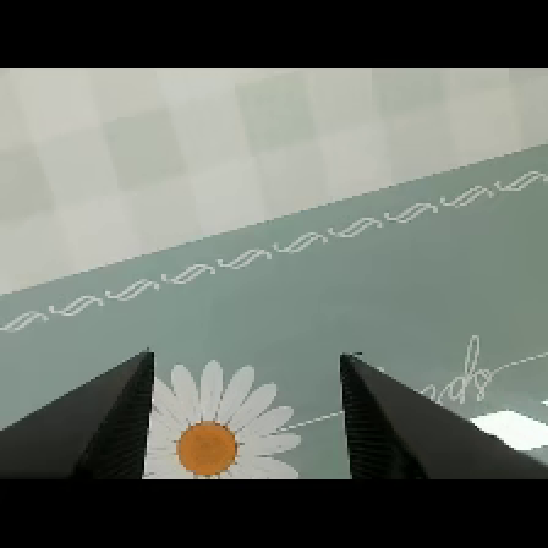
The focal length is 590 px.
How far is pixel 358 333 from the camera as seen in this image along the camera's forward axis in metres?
0.37

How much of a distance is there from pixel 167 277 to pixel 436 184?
172mm

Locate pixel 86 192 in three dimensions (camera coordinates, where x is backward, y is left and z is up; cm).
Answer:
(-34.0, 9.7, 5.3)

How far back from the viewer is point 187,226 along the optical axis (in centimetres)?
34.9

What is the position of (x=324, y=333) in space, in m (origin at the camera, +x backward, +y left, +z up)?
(-0.369, -0.043, -0.032)

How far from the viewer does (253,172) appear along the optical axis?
345mm

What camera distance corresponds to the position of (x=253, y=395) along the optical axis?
0.37 meters

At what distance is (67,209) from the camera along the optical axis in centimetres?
34.1

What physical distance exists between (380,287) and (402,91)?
0.12m

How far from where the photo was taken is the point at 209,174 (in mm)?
343

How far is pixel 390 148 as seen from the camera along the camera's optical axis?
13.69 inches

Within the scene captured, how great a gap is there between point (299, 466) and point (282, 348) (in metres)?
0.08

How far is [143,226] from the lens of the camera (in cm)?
34.6

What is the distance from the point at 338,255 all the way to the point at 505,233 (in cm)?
10.5

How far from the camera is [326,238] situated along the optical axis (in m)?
0.36

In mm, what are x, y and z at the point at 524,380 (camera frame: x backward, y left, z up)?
(-386, -177, -64)

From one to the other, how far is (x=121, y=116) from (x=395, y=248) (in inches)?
7.08

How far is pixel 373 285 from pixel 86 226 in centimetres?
17.6
